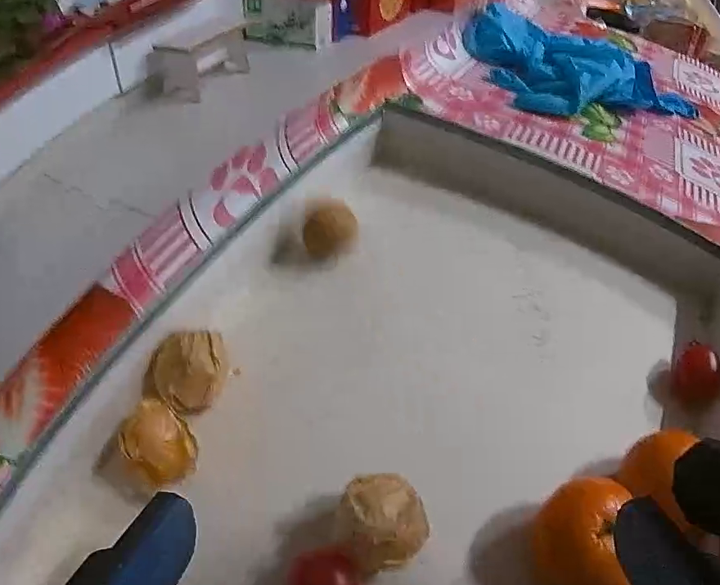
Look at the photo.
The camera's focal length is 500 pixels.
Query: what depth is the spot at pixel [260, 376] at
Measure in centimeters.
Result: About 18.7 cm from the camera.
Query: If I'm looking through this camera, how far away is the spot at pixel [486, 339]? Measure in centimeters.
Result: About 20.2 cm from the camera.
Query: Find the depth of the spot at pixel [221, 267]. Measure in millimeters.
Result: Somewhere near 193 mm.
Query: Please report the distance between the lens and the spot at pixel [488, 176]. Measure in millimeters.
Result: Its depth is about 256 mm.
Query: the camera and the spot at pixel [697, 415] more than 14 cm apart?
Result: Yes.
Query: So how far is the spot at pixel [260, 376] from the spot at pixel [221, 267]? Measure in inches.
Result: About 1.8 in apart.
